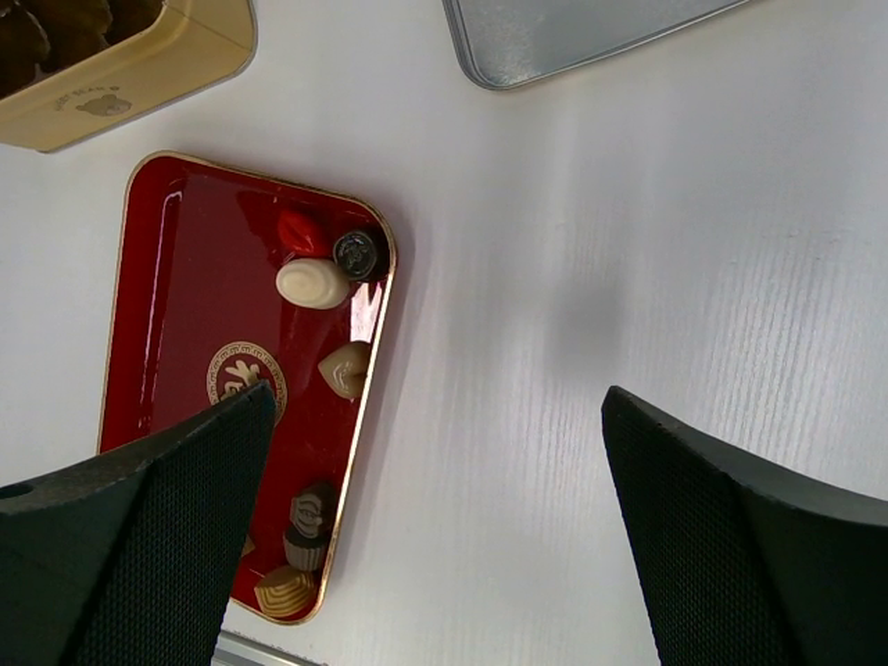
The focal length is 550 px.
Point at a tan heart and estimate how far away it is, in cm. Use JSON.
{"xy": [344, 369], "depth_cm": 27.7}
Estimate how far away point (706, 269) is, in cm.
23.1
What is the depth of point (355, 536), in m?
0.304
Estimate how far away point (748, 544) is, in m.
0.078
